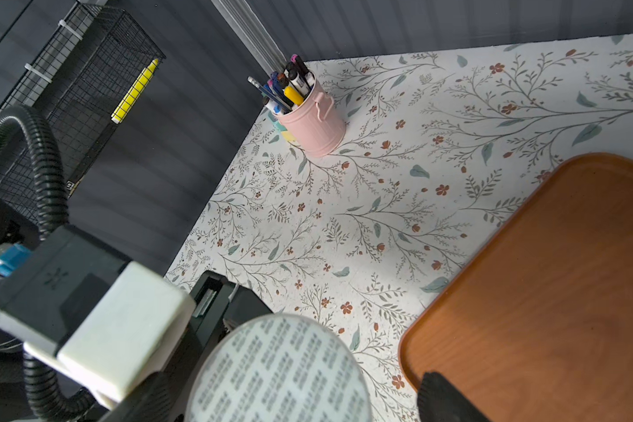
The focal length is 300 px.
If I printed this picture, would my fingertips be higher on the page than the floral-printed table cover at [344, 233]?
no
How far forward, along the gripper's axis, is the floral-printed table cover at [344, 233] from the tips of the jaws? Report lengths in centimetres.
35.2 cm
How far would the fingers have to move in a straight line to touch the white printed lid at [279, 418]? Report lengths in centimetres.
1.2 cm
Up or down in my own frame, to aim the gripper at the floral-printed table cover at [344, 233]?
down
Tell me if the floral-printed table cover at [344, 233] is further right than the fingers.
yes
